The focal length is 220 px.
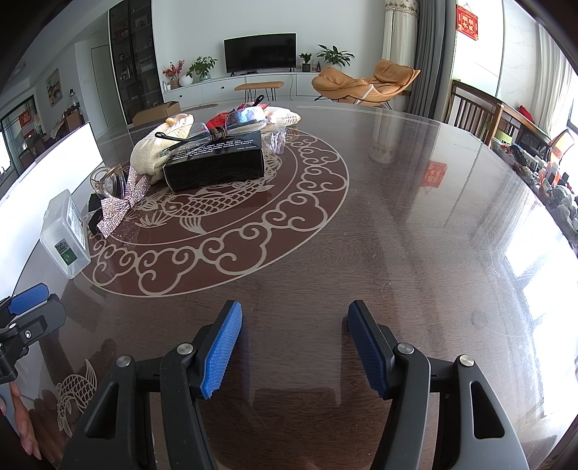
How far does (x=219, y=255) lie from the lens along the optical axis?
15.2 centimetres

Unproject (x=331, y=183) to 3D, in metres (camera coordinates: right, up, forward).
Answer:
(0.037, 0.063, 0.209)

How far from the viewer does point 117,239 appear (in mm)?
164

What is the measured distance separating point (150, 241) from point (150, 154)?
4.01 inches

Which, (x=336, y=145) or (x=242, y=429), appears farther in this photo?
(x=336, y=145)

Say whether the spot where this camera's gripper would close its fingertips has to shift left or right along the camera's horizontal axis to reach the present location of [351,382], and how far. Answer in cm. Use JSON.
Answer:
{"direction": "right", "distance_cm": 2.9}

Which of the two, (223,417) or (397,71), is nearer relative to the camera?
(223,417)

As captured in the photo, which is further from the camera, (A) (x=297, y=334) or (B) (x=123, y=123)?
(B) (x=123, y=123)

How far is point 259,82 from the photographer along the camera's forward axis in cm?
204.6

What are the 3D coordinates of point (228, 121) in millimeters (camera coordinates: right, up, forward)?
(-69, 136, 204)

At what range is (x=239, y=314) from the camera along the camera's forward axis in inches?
4.45

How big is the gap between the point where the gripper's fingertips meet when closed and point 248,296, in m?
0.03

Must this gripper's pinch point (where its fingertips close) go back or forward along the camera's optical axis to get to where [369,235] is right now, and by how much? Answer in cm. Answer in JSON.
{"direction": "forward", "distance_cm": 3.5}

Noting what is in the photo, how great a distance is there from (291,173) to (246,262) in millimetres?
118

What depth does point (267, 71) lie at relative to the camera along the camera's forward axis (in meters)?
2.08

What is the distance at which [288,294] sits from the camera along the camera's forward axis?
0.13 meters

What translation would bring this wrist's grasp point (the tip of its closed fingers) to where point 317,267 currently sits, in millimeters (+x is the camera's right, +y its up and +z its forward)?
(15, 24, 16)

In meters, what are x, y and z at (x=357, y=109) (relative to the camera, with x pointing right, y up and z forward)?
(0.151, 0.323, 0.429)

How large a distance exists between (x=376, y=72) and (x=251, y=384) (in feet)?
7.88

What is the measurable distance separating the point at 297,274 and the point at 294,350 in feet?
0.16

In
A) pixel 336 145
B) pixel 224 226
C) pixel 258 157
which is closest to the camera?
pixel 224 226

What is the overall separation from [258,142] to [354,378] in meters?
0.21

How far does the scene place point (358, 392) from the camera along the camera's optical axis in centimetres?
9.3

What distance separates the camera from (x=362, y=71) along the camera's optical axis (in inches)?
77.03

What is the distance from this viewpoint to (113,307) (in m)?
0.12

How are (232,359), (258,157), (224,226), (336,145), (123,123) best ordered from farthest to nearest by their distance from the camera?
(123,123) → (336,145) → (258,157) → (224,226) → (232,359)

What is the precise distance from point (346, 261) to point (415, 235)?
0.07m
